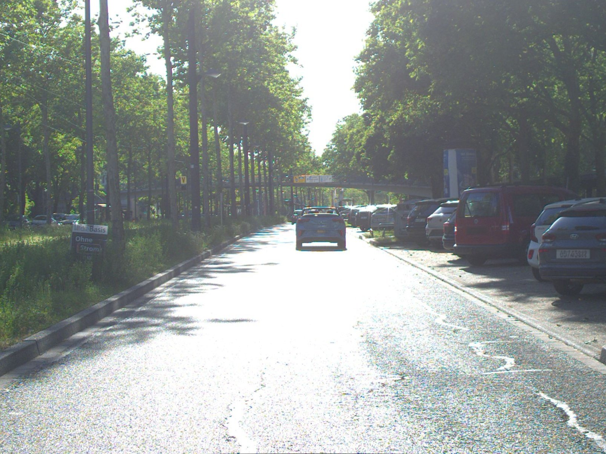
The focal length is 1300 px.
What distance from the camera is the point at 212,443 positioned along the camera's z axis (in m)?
8.31

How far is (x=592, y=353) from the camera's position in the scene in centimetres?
1337

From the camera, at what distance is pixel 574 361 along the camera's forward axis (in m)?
12.7

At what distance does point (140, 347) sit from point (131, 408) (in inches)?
170

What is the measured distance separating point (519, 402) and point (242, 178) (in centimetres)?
6915

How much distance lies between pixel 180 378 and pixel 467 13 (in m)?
29.1

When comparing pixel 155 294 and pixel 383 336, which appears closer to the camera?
pixel 383 336

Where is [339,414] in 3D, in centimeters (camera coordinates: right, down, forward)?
(27, 139, 968)

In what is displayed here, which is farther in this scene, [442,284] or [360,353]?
[442,284]

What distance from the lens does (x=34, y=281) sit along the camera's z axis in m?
17.8

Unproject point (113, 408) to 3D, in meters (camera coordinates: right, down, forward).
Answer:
(-1.42, 1.35, 9.74)

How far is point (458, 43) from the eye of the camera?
39.1 meters

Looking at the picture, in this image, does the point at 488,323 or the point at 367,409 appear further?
the point at 488,323

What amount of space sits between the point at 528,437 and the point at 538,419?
76 centimetres

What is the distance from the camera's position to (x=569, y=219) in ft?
64.5

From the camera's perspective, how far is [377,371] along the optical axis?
468 inches

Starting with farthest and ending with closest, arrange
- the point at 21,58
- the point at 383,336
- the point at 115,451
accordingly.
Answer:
the point at 21,58
the point at 383,336
the point at 115,451

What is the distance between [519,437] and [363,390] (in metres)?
2.32

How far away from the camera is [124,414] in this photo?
9450mm

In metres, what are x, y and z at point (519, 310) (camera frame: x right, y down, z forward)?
(3.05, 1.17, 18.26)

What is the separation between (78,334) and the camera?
48.3 feet

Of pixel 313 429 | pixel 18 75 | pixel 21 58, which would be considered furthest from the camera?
pixel 18 75

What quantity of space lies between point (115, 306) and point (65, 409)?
7.92 meters
